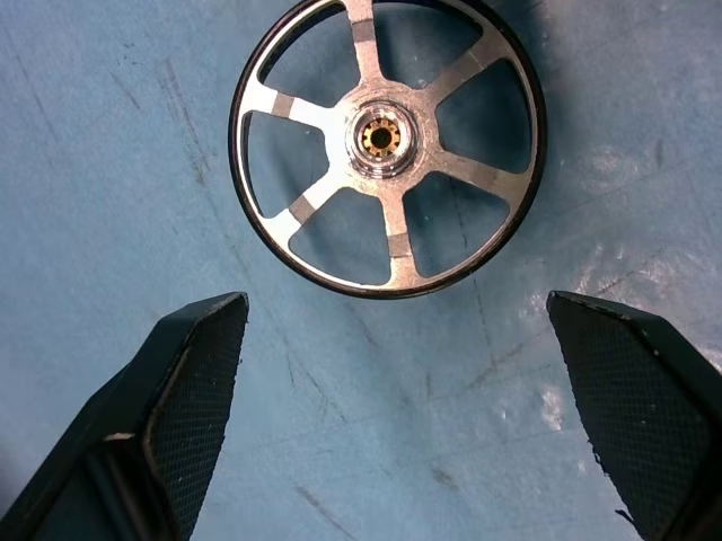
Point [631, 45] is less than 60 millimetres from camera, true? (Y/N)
N

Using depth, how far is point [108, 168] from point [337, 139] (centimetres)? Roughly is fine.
Approximately 12 centimetres.

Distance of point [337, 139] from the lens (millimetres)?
111 millimetres or so.

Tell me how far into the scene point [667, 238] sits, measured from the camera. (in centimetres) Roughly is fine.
12 centimetres or so.

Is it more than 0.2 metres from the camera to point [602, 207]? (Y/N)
N

